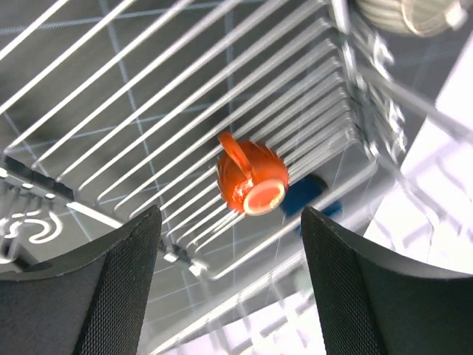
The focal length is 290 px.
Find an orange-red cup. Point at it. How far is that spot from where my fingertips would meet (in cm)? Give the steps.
Where the fingertips would meet: pixel (230, 214), depth ~ 14.9 cm
Orange-red cup: pixel (253, 175), depth ~ 30.4 cm
Forward = object depth - fingertip depth = 30.4 - 14.9 = 15.5 cm
Right of the fingertips ~ 2.1 cm
Down from the fingertips ~ -2.2 cm
Distance = sqrt(forward**2 + right**2 + down**2) = sqrt(15.5**2 + 2.1**2 + (-2.2)**2) = 15.8 cm
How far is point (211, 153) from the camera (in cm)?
38.6
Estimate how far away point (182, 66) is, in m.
0.294
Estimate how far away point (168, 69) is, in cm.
28.9
